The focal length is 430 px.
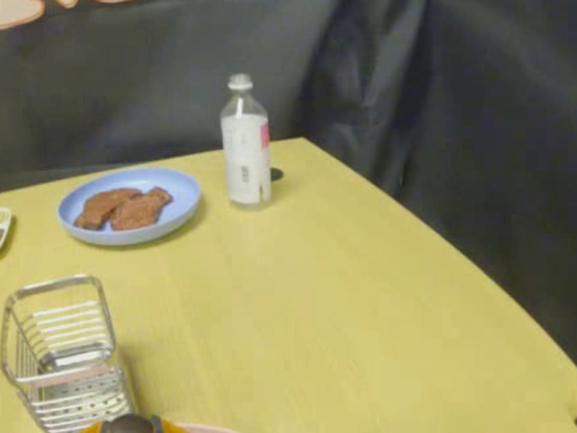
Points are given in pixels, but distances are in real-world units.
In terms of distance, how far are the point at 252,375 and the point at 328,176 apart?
433 millimetres

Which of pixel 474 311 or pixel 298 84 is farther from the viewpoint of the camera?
pixel 298 84

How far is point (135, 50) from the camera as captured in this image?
0.738m

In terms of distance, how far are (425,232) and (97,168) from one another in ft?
2.077

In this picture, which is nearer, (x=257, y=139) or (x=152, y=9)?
(x=257, y=139)

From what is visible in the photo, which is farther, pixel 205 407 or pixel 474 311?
pixel 474 311

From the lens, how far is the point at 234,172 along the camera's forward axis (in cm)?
55.2

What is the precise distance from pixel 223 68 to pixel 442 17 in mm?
542

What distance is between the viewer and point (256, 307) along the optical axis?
405mm

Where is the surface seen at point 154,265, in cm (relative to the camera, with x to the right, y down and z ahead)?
(-15.1, 6.4, 46.5)

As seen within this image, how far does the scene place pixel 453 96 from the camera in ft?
2.954

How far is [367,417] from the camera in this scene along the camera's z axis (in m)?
0.291

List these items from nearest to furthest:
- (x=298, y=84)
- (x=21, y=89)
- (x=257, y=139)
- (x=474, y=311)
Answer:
(x=474, y=311) < (x=257, y=139) < (x=21, y=89) < (x=298, y=84)

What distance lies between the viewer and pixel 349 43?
0.879 metres

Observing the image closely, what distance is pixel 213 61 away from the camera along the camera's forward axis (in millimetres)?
797

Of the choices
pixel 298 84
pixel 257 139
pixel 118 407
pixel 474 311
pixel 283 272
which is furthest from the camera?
pixel 298 84

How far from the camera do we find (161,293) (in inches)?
16.54

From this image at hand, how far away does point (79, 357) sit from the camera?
1.029 feet

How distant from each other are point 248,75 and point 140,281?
1.863 ft

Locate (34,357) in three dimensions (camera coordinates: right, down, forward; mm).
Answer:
(-202, 133, 288)

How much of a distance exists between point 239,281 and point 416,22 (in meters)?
0.824

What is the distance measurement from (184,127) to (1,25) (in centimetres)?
43.8

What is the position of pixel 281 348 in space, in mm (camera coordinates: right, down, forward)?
(-1, 128, 358)
